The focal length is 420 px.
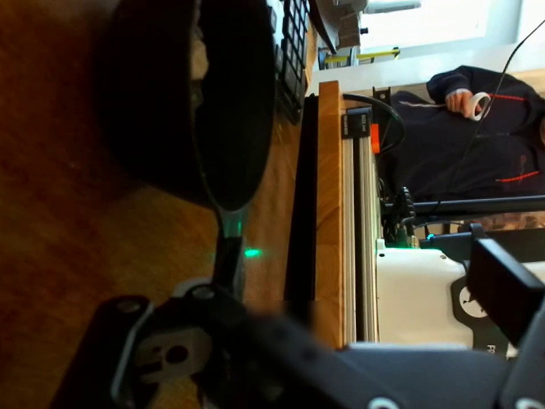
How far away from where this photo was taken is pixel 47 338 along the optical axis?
0.118 m

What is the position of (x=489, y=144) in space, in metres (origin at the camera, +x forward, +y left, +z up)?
(1.351, -0.705, 0.195)

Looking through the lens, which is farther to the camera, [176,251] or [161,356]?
[176,251]

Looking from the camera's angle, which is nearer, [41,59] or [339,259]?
[41,59]

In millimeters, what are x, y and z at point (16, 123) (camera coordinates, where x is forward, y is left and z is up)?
(111, 68, 21)

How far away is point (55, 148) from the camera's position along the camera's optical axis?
124 millimetres

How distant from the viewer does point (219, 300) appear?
0.366ft

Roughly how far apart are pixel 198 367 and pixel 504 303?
98mm

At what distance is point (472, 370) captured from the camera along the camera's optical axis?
0.088m

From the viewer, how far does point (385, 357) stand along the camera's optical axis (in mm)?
92

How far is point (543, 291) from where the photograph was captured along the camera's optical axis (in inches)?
4.81

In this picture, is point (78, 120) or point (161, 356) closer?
point (161, 356)

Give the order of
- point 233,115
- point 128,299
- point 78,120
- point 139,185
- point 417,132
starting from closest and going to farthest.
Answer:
point 128,299 < point 78,120 < point 139,185 < point 233,115 < point 417,132

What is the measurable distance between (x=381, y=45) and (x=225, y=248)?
3.886 m

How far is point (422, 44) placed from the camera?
3.555m

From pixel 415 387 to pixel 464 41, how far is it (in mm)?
3983

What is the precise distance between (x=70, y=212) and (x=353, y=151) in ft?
1.490

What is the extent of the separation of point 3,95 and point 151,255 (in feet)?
0.267

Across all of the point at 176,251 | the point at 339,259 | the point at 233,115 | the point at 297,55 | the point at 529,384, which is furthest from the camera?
the point at 339,259

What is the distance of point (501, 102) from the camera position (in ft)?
4.518

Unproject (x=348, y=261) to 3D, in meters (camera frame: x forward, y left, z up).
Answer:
(0.488, -0.090, -0.066)

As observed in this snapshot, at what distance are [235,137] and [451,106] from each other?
135.0 centimetres

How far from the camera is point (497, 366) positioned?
8.8 cm
